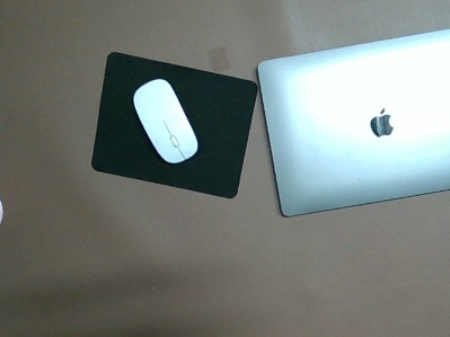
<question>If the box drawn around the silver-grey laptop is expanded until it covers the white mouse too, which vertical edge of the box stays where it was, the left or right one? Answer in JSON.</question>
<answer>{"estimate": "right"}</answer>
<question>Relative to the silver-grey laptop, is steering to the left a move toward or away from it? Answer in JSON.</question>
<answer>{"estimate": "away from"}</answer>
